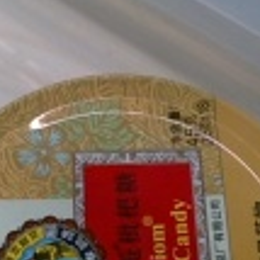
> How far into the scene is point <25, 217>, counting from the camera? (in meters)
It's 0.077 m away.
> Distance of point <202, 59> from the lens? (in meters)
Approximately 0.290 m.
> How long would a straight line from point <173, 229> to point <202, 59> be? (in meters)
Roughly 0.219 m in a straight line.
> Distance of point <108, 197> from the lens? (in meters)
Estimated at 0.080 m.
> Estimate the distance from the camera to point <66, 168>. (in meters)
Depth: 0.080 m.
> Report the depth value at point <25, 227>. (in meters)
0.077 m, roughly.
